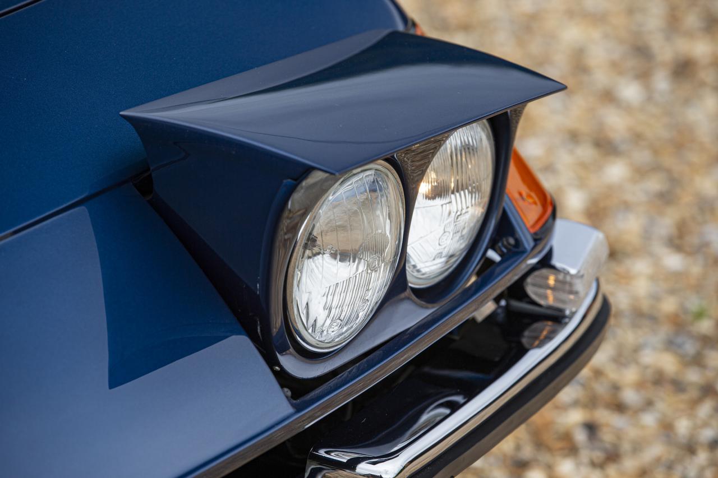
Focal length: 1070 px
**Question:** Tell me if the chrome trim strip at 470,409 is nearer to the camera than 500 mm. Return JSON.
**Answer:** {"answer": false}

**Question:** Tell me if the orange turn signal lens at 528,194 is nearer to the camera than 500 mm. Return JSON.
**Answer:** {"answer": false}

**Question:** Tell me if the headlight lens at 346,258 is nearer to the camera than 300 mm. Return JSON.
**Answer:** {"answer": false}

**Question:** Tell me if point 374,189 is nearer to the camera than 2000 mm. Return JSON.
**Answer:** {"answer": true}

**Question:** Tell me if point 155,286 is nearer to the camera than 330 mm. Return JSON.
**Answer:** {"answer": false}

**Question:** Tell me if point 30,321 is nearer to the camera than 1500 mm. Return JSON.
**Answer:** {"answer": true}

